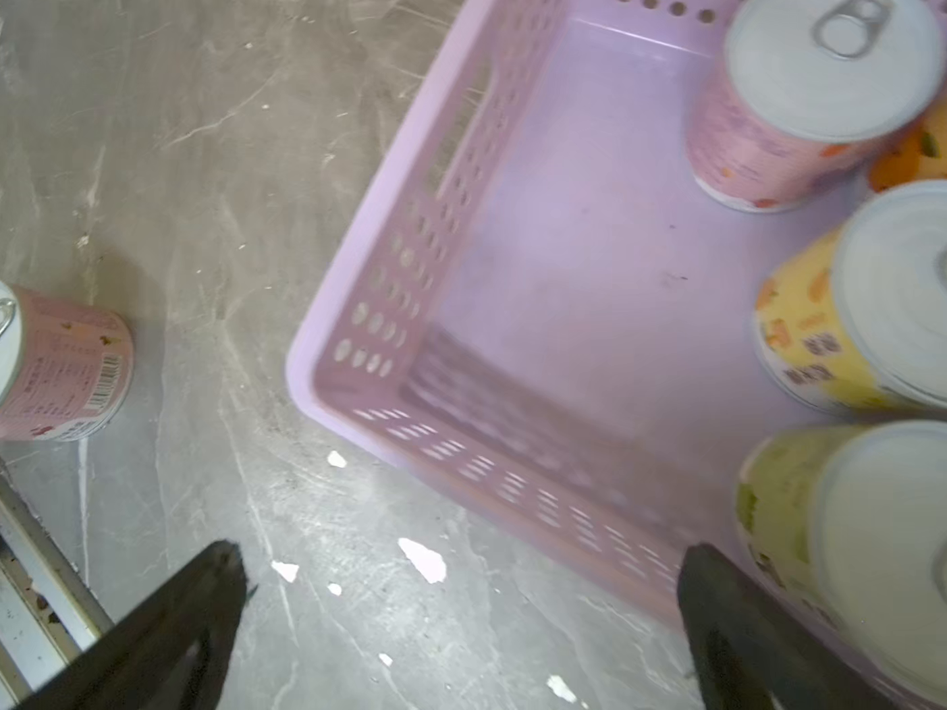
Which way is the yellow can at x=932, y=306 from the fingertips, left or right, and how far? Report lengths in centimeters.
My estimate is 16.3 centimeters right.
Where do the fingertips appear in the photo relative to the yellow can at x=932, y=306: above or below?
In the photo, the fingertips are below the yellow can at x=932, y=306.
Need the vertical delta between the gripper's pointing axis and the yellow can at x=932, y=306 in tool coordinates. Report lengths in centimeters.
Should be 1.9 centimeters up.
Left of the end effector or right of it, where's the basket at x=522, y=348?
That's right.
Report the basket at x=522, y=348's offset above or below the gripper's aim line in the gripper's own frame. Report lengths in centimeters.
You'd move 3.5 centimeters down.
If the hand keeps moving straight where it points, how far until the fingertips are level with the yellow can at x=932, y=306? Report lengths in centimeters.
7.8 centimeters.
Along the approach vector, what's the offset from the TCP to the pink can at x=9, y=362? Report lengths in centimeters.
Estimated 11.4 centimeters.
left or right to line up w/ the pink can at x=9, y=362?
That's left.
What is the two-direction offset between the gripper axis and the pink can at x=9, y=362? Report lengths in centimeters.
Move 20.7 centimeters left and 2.8 centimeters down.
